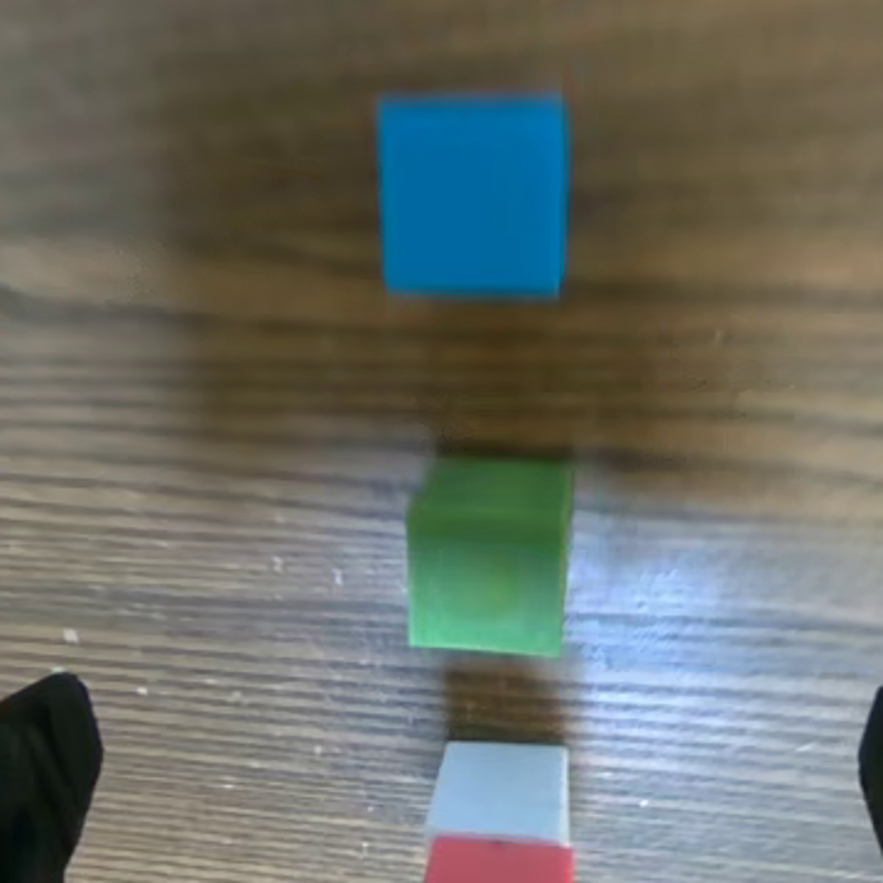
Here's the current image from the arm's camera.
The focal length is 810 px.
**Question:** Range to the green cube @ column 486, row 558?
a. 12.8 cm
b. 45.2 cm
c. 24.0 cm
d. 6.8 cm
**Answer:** a

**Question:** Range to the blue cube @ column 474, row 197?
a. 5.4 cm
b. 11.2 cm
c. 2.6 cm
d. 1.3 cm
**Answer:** b

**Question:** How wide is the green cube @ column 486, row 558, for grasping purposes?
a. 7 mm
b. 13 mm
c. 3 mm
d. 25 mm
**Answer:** d

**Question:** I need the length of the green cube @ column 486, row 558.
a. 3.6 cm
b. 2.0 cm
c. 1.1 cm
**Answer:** a

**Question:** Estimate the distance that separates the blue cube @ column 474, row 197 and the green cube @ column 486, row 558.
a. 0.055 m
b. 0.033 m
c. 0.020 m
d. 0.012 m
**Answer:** a

